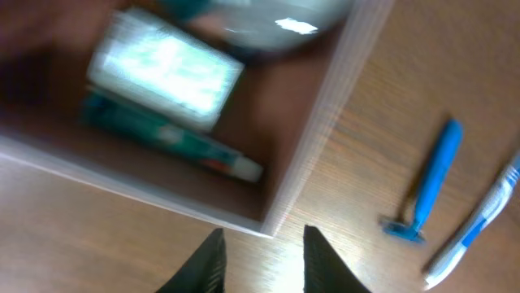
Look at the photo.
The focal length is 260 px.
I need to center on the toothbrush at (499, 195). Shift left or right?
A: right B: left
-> A
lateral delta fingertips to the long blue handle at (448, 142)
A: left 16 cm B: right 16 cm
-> B
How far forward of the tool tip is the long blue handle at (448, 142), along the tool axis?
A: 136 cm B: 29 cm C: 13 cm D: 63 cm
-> C
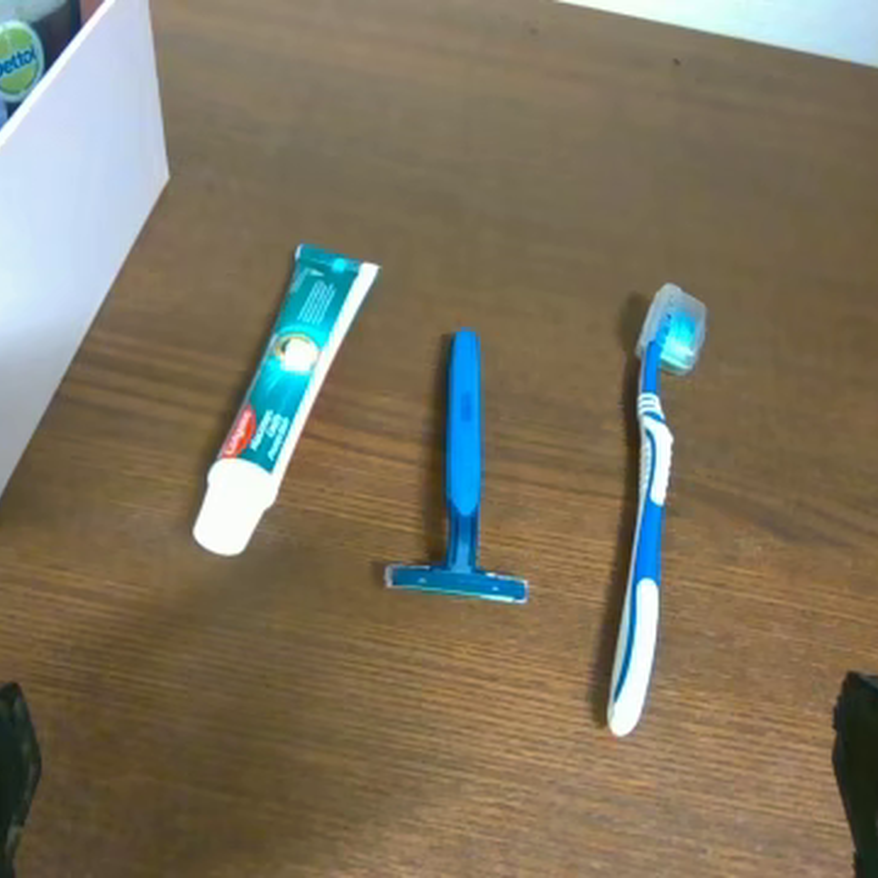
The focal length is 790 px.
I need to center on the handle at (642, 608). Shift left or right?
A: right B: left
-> A
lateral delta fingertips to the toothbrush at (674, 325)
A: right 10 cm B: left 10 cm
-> A
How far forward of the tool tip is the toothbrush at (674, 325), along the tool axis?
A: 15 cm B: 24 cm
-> B
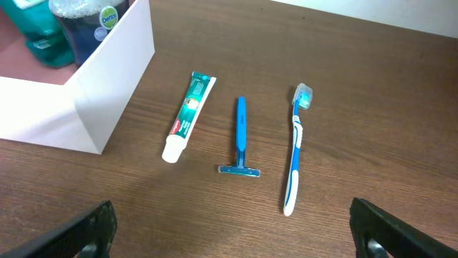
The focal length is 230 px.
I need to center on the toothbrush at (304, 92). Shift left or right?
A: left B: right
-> B
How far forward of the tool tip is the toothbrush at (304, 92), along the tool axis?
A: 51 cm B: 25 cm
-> B
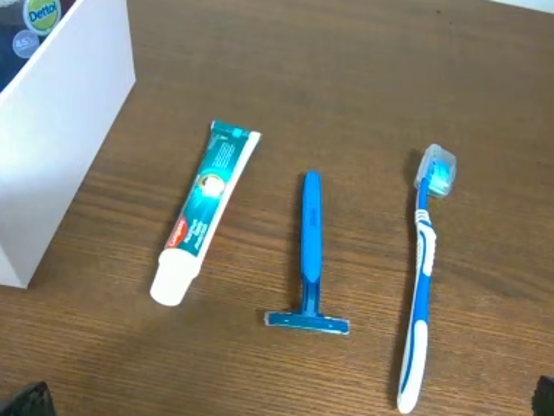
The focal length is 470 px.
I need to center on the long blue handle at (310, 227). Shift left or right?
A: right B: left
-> A
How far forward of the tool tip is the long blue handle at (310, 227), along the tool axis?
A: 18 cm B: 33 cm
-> A
